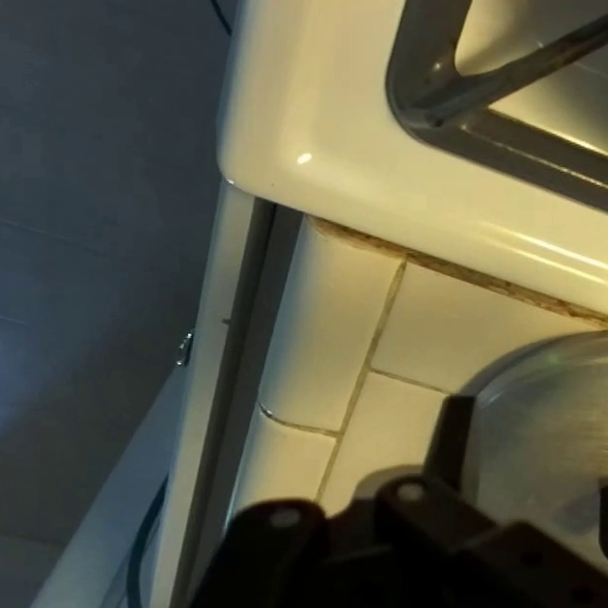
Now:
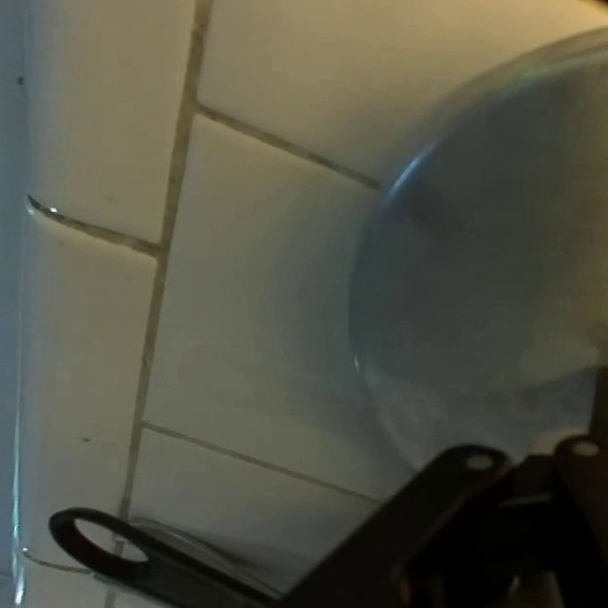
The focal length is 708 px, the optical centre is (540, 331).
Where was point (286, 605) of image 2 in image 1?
on the gripper
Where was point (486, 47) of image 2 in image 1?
[527, 338]
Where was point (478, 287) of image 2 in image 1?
[528, 459]
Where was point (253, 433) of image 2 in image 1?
hidden
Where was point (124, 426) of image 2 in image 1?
hidden
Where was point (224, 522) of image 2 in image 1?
hidden
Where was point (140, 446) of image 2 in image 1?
hidden
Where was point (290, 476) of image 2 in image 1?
hidden
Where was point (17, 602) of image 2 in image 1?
out of view
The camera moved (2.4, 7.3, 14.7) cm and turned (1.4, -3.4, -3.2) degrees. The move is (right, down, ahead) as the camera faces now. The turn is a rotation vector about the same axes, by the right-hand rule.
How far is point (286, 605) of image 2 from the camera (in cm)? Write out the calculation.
Same point in image 1: it moves with the camera, so can't triangulate
Estimated depth ≈ 8.9 cm
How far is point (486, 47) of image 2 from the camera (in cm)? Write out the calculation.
Same point in image 1: (527, 338)
Lens distortion: small
With the camera's turn undone = (527, 338) rotated by (-1.4, 3.4, 3.2) degrees = (568, 356)
Parallax in y = 356 - 47 = 309 px
Pixels from centre = 356 - 331 = 25 px
Depth = (focal length · move down - pixels from centre · move ahead) / parallax = (708 · 7.3 - 25 · 14.7) / 309 = (5168.4 - 367.5) / 309 = 4800.9 / 309 = 15.5 cm
